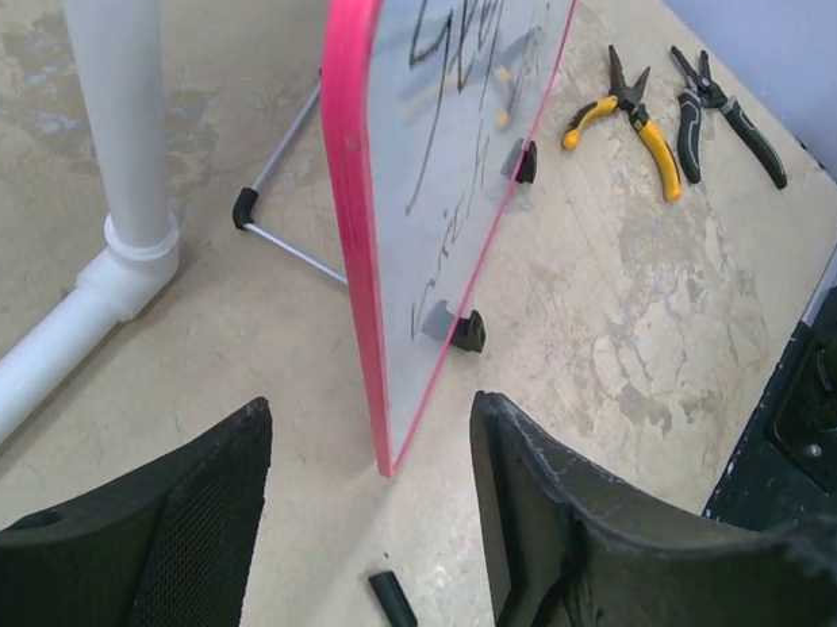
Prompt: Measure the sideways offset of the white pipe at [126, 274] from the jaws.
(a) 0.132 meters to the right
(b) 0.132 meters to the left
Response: b

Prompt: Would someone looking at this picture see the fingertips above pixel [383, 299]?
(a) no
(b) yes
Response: a

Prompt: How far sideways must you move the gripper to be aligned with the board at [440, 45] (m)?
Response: 0.014 meters to the right

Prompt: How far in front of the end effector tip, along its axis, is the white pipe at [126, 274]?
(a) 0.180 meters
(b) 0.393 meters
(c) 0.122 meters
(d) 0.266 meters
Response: c

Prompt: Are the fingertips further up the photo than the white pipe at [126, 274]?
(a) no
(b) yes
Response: a

